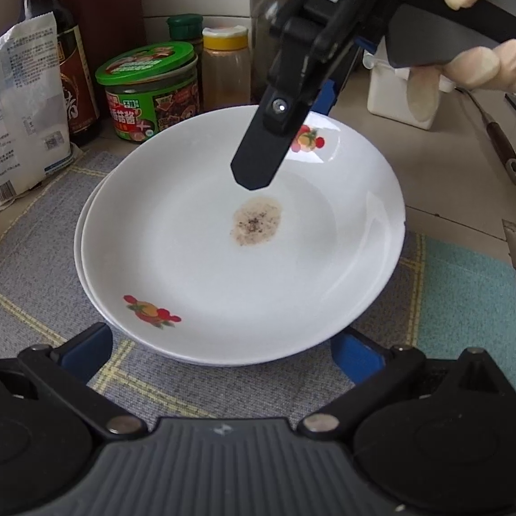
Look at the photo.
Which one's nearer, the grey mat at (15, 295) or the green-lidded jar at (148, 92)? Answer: The grey mat.
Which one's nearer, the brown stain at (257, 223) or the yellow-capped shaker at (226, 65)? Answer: The brown stain.
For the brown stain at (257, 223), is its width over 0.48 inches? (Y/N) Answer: Y.
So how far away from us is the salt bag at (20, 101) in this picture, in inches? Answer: 9 inches.
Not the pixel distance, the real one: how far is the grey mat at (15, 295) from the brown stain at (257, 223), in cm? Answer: 18 centimeters.
